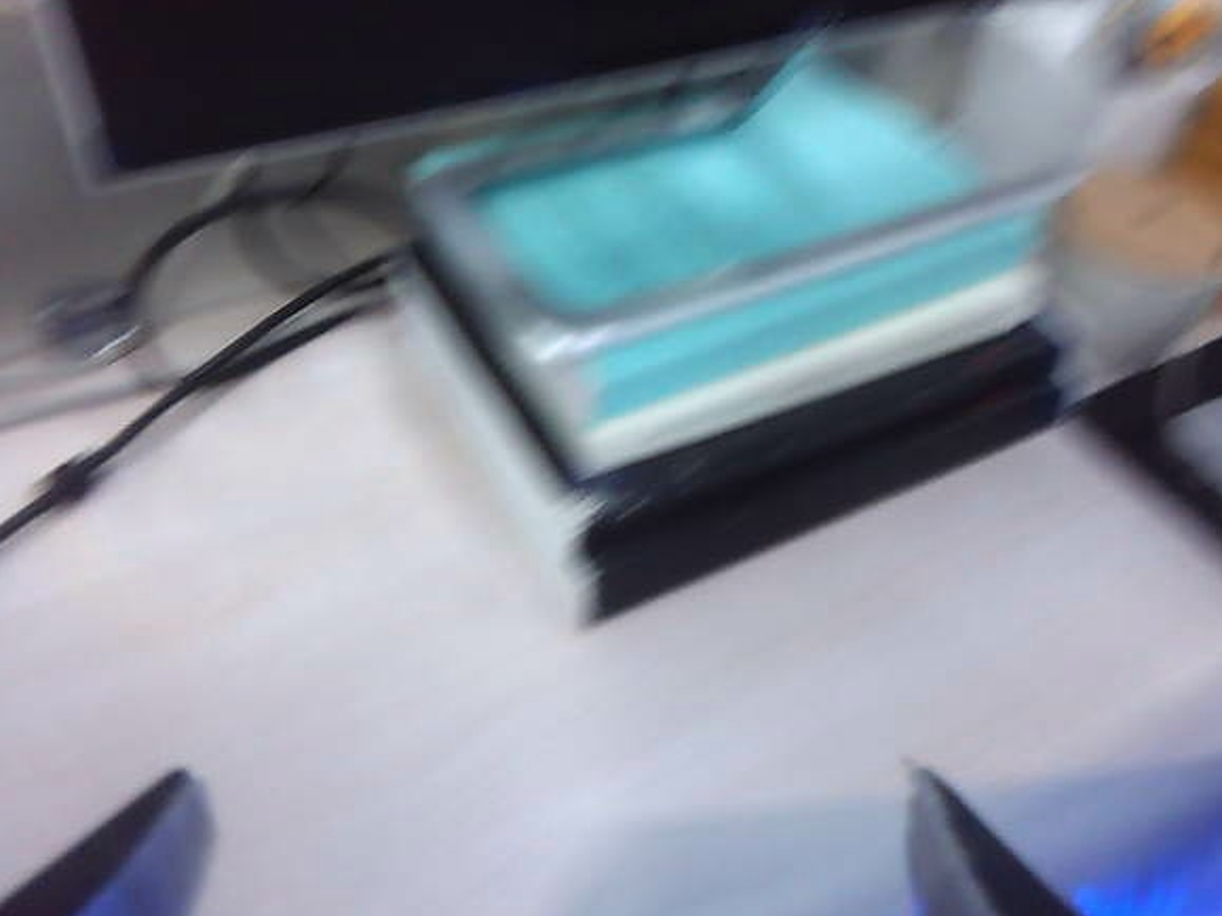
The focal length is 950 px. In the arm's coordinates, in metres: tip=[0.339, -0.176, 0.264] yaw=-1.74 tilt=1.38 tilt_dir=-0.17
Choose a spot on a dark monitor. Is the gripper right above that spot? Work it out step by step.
Dark monitor: at (583, 13)
Going straight down, the gripper lands: below the image
Gap right in the image: about -0.016 m
Gap up in the image: about 0.297 m
Image right, in the arm's axes = (cos(yaw), sin(yaw)) = (cos(-1.74), sin(-1.74)) = (-0.168, -0.986)
Image up, in the arm's axes = (-sin(yaw), cos(yaw)) = (0.986, -0.168)
Move = gap right * image right + gap up * image up = -0.016 * (-0.168, -0.986) + 0.297 * (0.986, -0.168) = (0.296, -0.034) m
Target = tip + move = (0.339, -0.176) + (0.296, -0.034) = (0.635, -0.210) m
Length of the move = sqrt(0.296^2 + (-0.034)^2) = 0.298 m
Lined up (within 0.02 m)? 0.298 >= 0.02, so no
